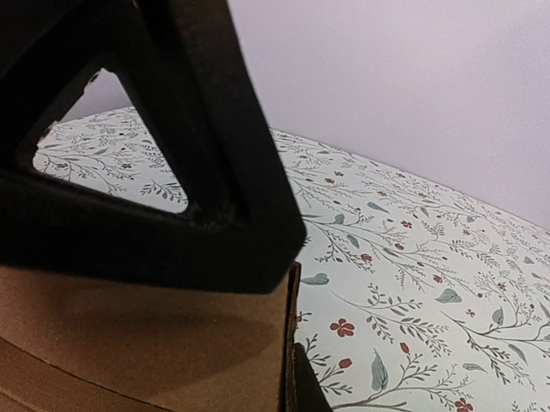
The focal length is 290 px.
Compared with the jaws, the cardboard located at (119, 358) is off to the left.
